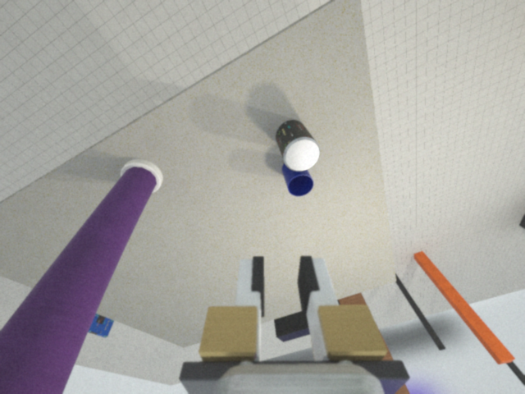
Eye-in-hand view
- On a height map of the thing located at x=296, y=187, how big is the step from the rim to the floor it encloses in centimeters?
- About 7 cm.
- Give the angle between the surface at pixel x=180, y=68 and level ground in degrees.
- About 0°.
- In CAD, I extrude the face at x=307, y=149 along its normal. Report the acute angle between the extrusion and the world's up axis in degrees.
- About 0°.
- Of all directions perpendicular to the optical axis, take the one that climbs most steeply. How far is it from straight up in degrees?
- About 52°.
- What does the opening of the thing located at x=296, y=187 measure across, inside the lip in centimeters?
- About 6 cm.
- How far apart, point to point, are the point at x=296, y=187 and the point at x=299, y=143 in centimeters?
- About 17 cm.
